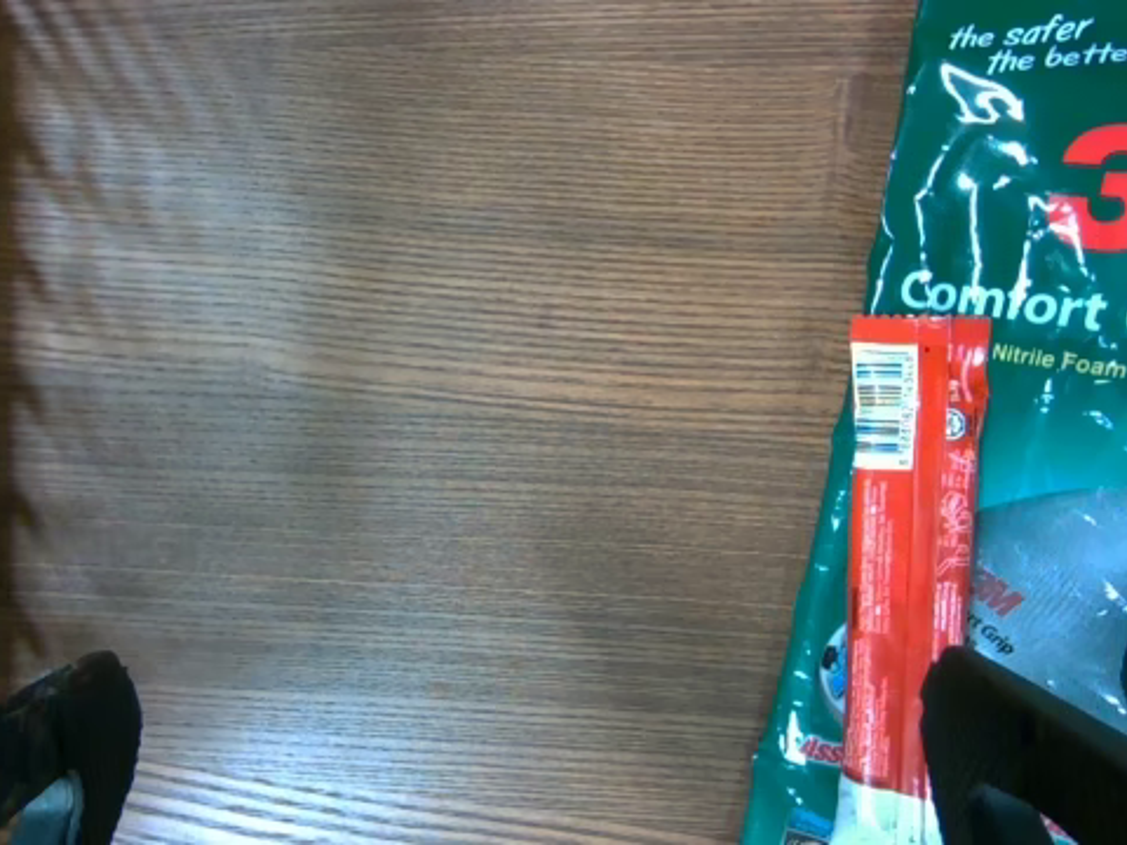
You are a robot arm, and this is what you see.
Query: Need the barcode strip at [886, 362]'s length. (Unit: millimetres)
Result: It's 31 millimetres long.
Query: Work out how far the green packet at [1083, 203] is from the camera's viewpoint. (Unit: millimetres)
Result: Roughly 181 millimetres.
